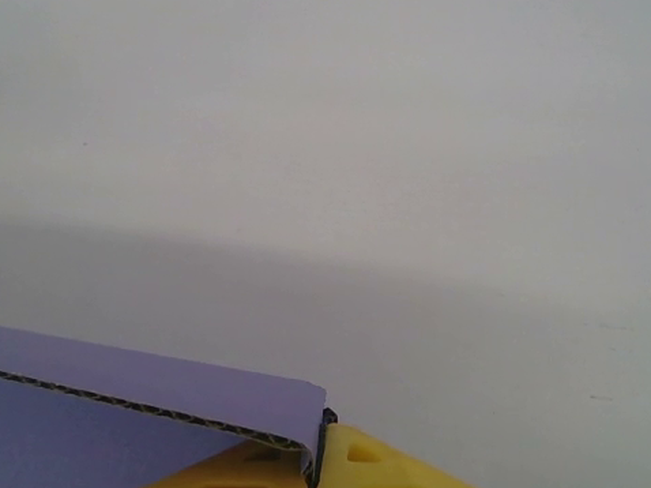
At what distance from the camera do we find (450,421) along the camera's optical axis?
0.206 metres

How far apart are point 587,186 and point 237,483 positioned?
0.829 ft

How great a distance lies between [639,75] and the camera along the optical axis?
31.6 centimetres

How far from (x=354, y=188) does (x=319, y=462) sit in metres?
0.204

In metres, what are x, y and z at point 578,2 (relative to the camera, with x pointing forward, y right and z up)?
(0.357, 0.167, 0.159)

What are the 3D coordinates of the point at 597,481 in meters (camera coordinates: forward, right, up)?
(0.193, 0.100, -0.087)

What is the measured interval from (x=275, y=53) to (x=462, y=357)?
217 millimetres

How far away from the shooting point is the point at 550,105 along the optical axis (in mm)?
302

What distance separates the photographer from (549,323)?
0.748ft

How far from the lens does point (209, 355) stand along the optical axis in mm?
222

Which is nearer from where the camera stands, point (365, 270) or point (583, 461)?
point (583, 461)

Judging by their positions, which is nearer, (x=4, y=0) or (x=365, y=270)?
(x=365, y=270)

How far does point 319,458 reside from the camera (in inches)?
3.10

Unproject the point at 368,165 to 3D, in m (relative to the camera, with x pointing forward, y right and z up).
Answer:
(0.280, 0.022, 0.041)

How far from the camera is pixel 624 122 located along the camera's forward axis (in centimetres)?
29.5

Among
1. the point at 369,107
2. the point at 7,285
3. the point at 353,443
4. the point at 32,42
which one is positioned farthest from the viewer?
the point at 32,42

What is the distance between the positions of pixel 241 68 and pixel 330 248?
0.464 feet

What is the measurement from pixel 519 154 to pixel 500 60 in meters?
0.076

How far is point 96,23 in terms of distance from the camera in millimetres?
354

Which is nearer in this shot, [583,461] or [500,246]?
[583,461]

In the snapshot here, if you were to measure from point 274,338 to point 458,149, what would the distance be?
0.142 meters

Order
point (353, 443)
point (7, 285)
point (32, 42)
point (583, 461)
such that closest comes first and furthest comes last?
point (353, 443)
point (583, 461)
point (7, 285)
point (32, 42)

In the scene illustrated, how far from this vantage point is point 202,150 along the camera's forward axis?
28.8 cm
